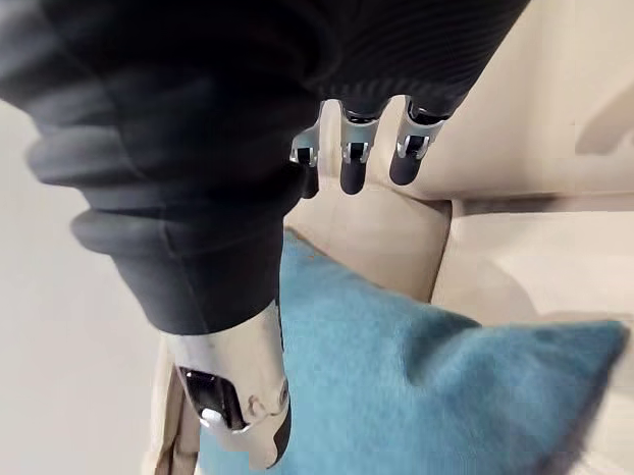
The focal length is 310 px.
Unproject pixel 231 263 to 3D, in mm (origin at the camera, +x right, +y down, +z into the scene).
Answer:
(-17, 5, 61)

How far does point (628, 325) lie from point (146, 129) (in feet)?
0.74

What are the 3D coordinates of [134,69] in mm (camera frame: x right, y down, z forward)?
(-23, -21, 39)

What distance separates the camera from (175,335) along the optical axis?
65 mm

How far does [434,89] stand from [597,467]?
0.20 m

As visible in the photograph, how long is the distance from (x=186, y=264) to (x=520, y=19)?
0.743ft

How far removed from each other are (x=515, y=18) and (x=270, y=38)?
54 millimetres

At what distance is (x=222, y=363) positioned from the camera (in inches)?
2.70

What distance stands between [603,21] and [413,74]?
16.1 centimetres

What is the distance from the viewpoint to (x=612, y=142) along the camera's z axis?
0.18m

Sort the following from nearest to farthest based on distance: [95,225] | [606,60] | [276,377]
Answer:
[95,225]
[276,377]
[606,60]

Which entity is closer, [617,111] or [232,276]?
[232,276]

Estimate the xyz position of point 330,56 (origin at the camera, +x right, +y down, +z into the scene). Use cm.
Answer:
(0.2, -3.3, 5.8)

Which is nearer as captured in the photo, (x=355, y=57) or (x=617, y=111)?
(x=355, y=57)

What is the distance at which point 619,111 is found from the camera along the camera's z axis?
170 mm

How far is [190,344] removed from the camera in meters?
0.07

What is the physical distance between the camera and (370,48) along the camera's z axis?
6.2 centimetres

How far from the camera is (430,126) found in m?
0.13

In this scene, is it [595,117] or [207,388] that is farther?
[595,117]

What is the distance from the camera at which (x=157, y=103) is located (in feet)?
0.14

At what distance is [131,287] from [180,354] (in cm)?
1.8

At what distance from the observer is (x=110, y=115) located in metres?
0.04

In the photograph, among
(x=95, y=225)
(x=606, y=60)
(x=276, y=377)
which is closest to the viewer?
(x=95, y=225)
